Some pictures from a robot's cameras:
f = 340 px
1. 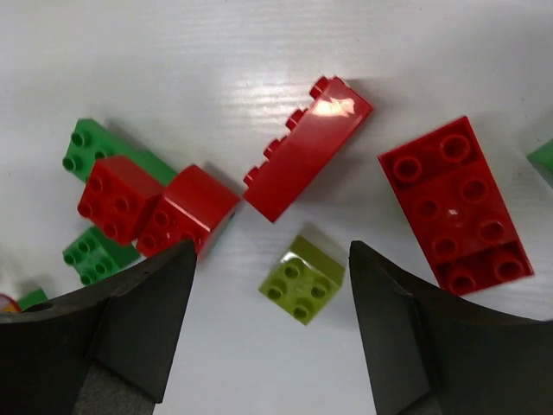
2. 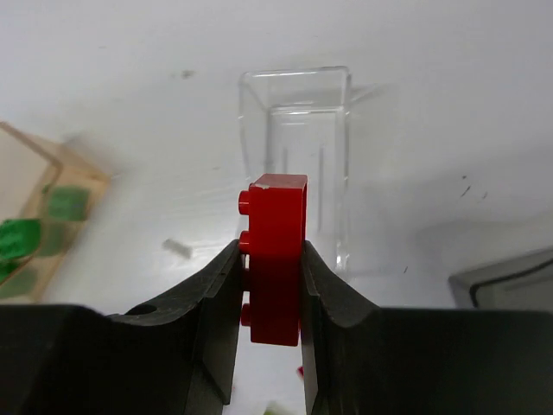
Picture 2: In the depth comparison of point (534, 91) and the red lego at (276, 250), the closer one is the red lego at (276, 250).
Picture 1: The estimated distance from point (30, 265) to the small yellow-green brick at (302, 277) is 0.21 metres.
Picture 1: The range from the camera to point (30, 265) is 0.25 metres.
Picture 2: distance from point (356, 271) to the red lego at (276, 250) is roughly 0.18 metres
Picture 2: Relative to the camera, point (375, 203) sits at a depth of 0.29 metres.
